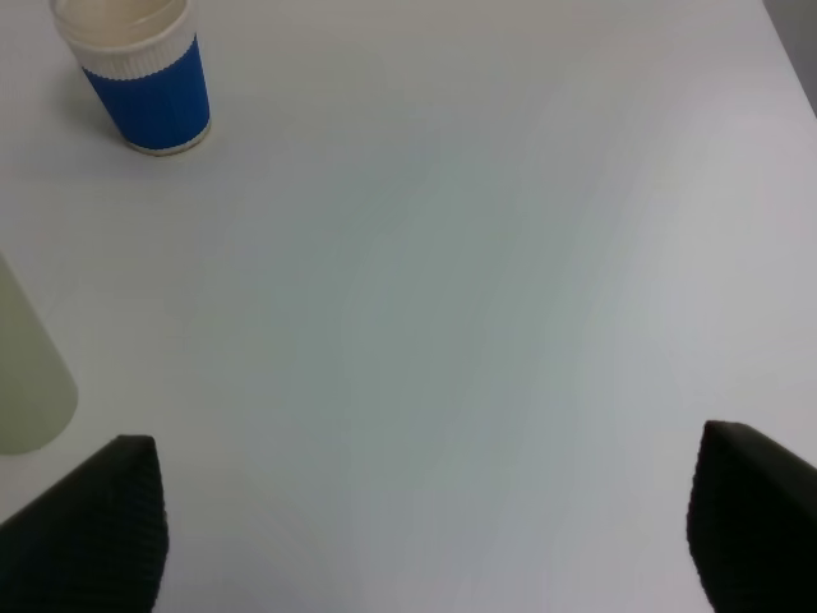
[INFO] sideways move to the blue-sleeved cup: left: 5.8 inches
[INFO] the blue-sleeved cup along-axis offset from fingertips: 13.2 inches
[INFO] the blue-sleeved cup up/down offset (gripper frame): up: 1.8 inches
